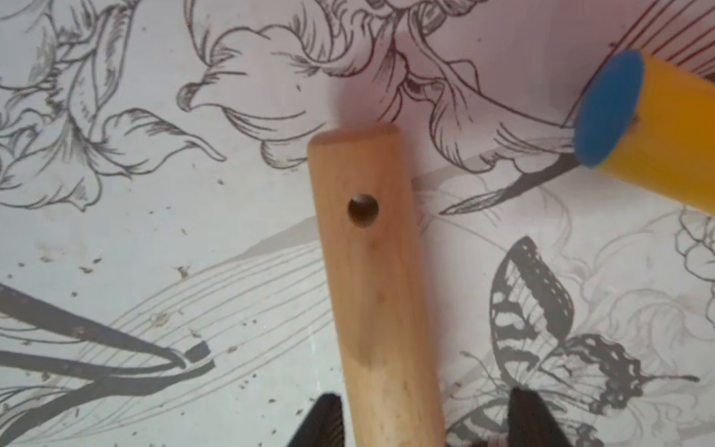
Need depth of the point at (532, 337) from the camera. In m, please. Roughly 0.132m from the viewpoint.
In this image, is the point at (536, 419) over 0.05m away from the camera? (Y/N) Y
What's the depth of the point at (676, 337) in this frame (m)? I'd estimate 0.122m.
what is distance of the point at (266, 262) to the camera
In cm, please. That's 14.2cm.
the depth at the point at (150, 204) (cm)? It's 14.3cm away.
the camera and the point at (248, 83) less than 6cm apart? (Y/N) N
